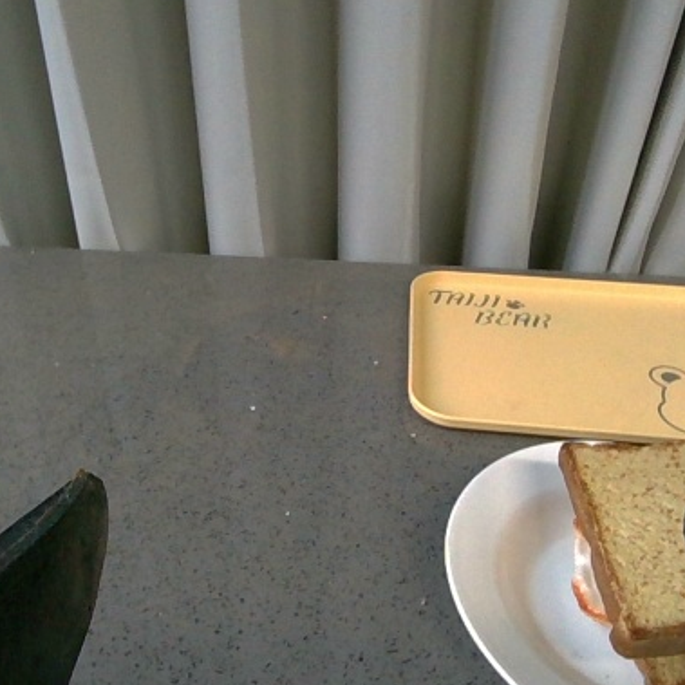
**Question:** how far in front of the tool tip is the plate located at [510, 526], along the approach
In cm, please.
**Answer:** 21.9 centimetres.

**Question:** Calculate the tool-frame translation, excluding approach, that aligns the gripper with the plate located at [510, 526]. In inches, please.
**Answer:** Right by 3.7 inches; down by 8.5 inches.

